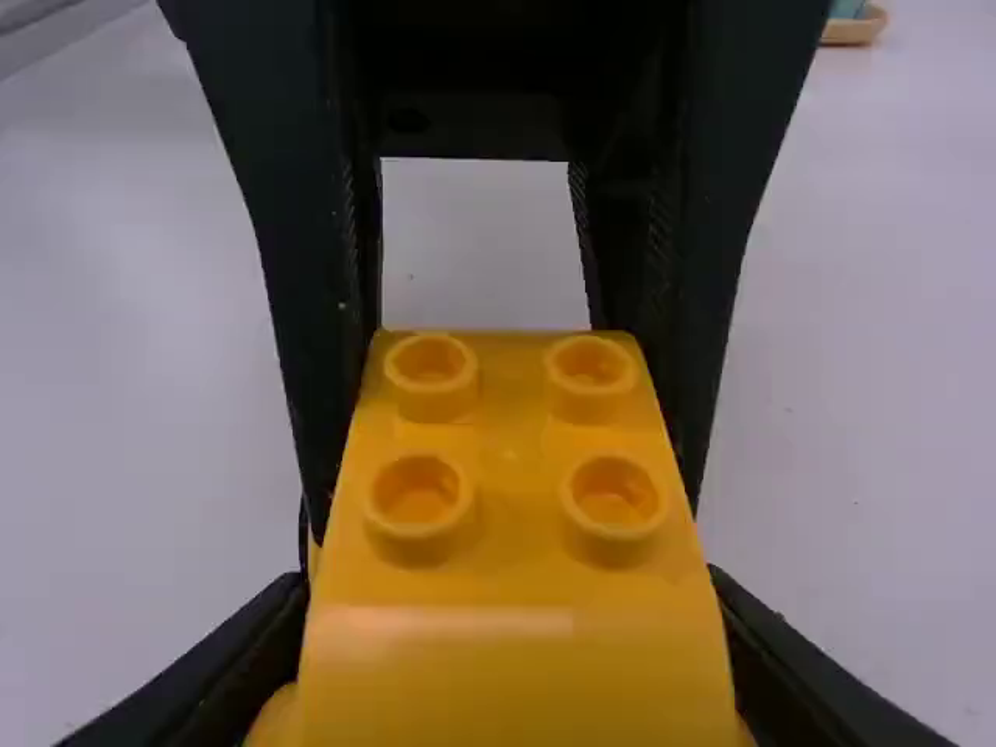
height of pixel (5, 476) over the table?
Roughly 0 mm.
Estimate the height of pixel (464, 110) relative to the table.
Roughly 67 mm.
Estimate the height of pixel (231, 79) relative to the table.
Roughly 86 mm.
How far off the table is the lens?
Roughly 106 mm.
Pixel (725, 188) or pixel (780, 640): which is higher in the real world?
Pixel (725, 188).
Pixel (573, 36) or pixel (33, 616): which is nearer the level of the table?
Pixel (33, 616).
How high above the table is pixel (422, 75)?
Roughly 73 mm.
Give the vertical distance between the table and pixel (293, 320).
Roughly 66 mm.
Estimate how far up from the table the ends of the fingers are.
Roughly 16 mm.
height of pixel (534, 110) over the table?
Roughly 67 mm.
